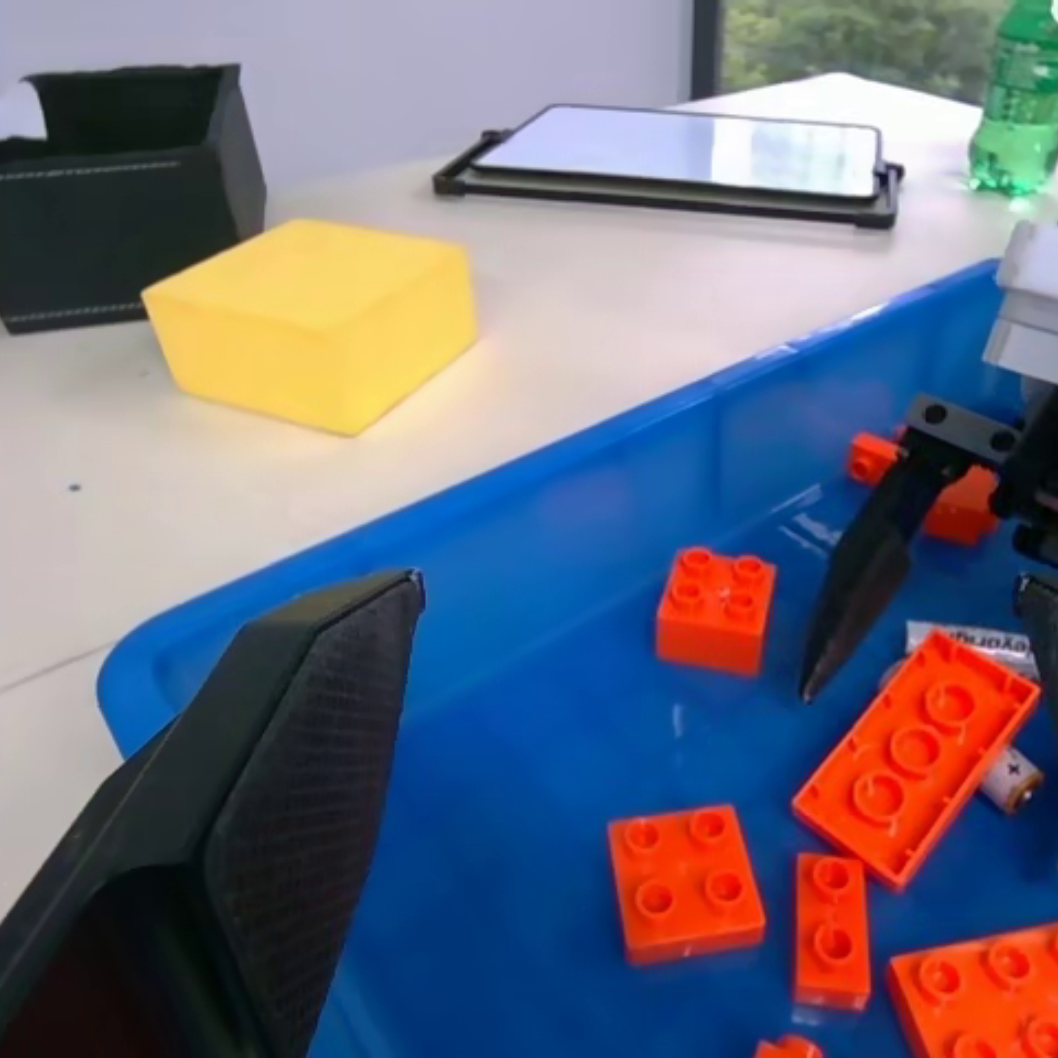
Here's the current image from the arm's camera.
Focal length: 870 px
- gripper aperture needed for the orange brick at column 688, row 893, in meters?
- About 0.031 m.
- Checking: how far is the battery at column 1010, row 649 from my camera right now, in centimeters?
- About 24.6 cm.
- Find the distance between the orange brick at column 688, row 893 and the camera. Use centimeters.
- About 19.1 cm.
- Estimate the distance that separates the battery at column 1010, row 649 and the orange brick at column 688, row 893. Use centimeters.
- About 12.0 cm.
